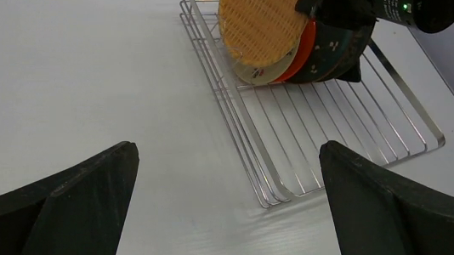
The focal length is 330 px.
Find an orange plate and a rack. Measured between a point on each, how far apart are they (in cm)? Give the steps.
Orange plate: pixel (310, 40), depth ≈ 49.9 cm
Rack: pixel (280, 123), depth ≈ 54.8 cm
Gap in the image plane ≈ 13.3 cm
Depth gap = 54.8 − 49.9 = 4.9 cm
Total distance = √(gap in the image plane² + depth gap²) = √(13.3² + 4.9²) = 14.2 cm
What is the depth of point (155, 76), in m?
0.519
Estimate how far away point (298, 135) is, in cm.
54.8
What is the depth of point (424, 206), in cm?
7.5
